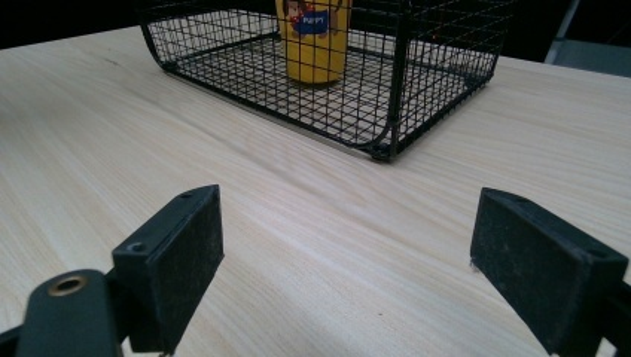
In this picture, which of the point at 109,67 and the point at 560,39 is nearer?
the point at 109,67

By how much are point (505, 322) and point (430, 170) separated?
11.0 centimetres

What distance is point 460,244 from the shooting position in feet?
0.556

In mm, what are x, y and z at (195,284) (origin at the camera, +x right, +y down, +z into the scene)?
(-29, 26, 79)

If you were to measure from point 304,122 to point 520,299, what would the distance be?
0.229 m

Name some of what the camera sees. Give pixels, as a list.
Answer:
- basket [386,112]
- printed label [313,23]

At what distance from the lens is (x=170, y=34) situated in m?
0.510

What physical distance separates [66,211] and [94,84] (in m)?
0.234

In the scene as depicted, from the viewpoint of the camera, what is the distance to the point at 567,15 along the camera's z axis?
5.215 ft

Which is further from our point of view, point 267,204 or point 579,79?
point 579,79

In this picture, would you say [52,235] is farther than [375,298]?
Yes

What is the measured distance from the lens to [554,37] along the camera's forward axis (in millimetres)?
1661

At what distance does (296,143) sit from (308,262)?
115 mm

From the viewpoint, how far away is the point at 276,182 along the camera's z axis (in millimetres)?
214

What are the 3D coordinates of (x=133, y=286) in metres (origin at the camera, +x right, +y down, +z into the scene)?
(-0.034, 0.020, 0.060)

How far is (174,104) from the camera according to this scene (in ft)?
1.030

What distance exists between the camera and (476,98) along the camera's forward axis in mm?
319

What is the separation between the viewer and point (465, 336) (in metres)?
0.130
